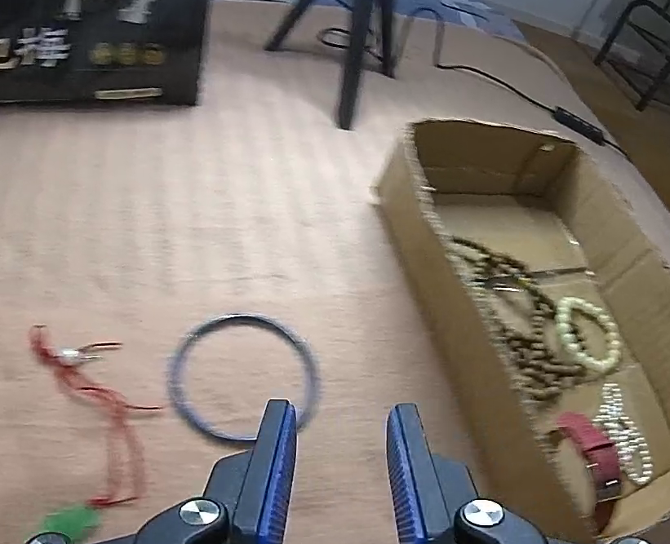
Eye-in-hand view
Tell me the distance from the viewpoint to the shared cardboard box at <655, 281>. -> approximately 298 mm
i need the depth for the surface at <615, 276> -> approximately 328 mm
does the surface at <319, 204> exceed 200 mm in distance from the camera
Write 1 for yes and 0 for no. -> 1
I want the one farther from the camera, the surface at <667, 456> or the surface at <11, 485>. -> the surface at <667, 456>
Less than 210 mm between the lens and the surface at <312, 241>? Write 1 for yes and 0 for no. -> 0
